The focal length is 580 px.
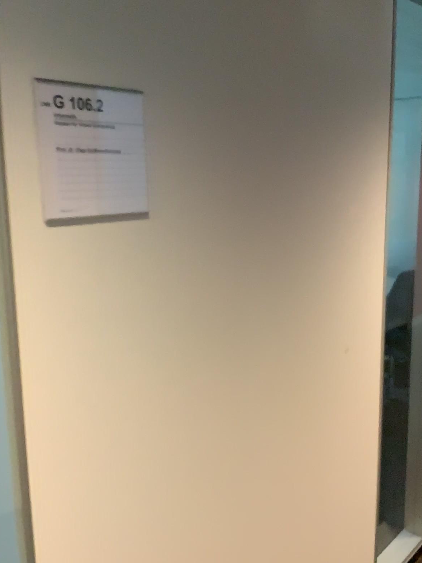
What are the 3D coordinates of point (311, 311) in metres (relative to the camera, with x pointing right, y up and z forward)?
(0.26, -0.08, 1.53)

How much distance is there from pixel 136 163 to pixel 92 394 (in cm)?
41

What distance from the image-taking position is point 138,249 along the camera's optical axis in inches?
41.9

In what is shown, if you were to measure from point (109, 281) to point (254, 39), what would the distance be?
2.03 ft

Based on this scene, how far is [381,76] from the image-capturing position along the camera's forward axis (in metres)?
1.69

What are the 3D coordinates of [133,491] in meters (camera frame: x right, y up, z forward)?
(-0.15, -0.40, 1.12)

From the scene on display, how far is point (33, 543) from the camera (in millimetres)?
969

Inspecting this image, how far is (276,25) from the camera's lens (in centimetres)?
128

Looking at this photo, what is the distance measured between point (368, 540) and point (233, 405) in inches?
38.4

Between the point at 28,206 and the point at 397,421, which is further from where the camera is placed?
the point at 397,421

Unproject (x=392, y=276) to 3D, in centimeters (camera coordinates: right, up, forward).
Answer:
(68, 2, 217)

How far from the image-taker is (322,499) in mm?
1681

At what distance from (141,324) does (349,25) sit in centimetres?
100

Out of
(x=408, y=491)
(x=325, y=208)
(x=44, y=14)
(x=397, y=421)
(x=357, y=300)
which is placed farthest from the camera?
(x=397, y=421)

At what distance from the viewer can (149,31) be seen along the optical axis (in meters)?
1.02

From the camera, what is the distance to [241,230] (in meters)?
1.27

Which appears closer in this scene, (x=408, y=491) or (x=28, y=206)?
(x=28, y=206)

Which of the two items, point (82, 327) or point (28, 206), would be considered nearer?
point (28, 206)

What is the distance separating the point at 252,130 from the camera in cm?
126

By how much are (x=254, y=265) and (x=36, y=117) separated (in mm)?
615

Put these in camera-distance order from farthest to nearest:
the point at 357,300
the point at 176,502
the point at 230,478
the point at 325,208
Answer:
the point at 357,300 → the point at 325,208 → the point at 230,478 → the point at 176,502

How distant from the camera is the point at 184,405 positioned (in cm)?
120

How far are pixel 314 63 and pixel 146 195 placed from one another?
630 millimetres
